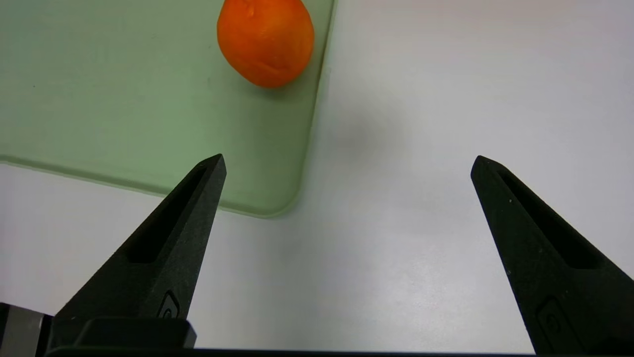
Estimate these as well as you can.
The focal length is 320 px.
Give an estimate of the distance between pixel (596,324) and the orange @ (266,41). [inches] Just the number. 8.8
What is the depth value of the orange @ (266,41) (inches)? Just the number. 8.8
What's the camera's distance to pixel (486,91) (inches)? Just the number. 10.7
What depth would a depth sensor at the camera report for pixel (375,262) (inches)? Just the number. 11.0
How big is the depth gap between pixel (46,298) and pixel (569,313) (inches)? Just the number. 9.9
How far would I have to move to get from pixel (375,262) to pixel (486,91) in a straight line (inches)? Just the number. 6.8
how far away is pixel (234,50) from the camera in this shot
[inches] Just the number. 9.1
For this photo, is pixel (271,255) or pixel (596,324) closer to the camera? pixel (596,324)
